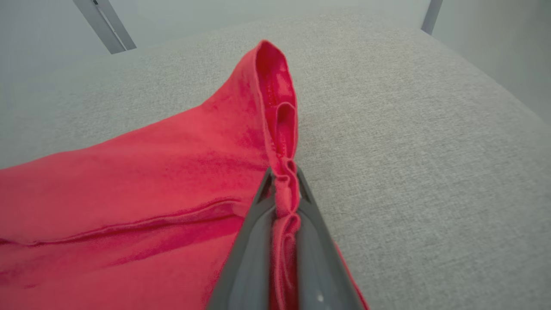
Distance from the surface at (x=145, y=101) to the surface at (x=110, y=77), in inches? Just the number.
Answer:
3.7
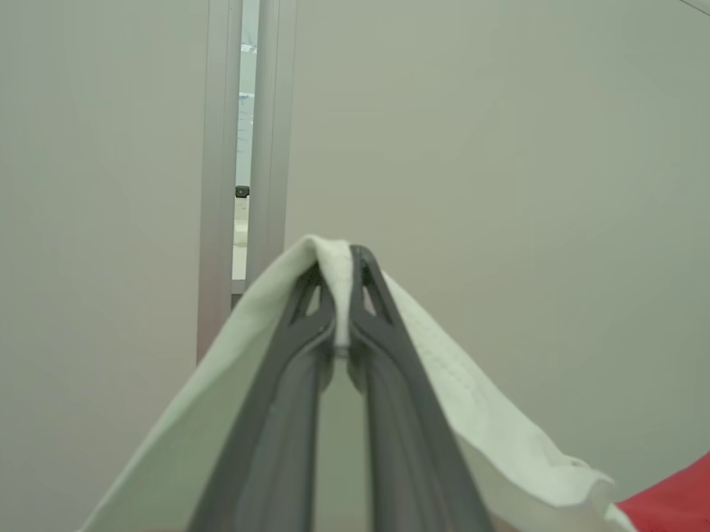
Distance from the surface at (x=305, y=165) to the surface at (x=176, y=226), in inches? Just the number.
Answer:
5.8
